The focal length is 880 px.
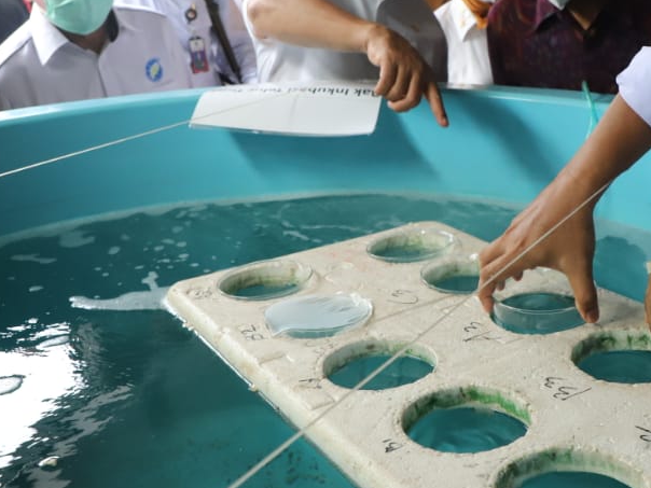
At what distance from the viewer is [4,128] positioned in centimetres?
136

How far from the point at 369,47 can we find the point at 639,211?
0.47 metres

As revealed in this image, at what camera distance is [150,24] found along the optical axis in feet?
7.91

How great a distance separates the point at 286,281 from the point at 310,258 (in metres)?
0.04

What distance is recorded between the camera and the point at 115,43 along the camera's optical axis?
7.46 feet

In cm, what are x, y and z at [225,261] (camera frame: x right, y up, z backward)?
(-12, -2, -116)

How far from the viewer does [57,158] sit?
139 centimetres

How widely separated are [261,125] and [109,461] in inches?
27.8

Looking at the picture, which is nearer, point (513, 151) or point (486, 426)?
point (486, 426)

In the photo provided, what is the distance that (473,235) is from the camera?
3.86ft

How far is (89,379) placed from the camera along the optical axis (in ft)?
2.87

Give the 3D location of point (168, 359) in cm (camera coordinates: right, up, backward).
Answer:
(-15, -11, -91)

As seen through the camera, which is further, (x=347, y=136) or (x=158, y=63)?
(x=158, y=63)

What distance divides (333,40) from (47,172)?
478mm

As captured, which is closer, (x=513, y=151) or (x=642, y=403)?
(x=642, y=403)

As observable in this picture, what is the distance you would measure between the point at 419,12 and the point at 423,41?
3.3 inches

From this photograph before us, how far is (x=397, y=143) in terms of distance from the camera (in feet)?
4.57

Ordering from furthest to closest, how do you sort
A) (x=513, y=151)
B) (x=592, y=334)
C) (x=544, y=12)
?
(x=544, y=12) > (x=513, y=151) > (x=592, y=334)

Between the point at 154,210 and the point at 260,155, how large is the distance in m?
0.18

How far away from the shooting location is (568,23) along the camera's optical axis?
167cm

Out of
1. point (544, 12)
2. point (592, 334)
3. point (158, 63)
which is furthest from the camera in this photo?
point (158, 63)

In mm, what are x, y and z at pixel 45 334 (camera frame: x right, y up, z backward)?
(-288, -92, -985)

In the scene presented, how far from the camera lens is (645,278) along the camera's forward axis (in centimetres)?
100
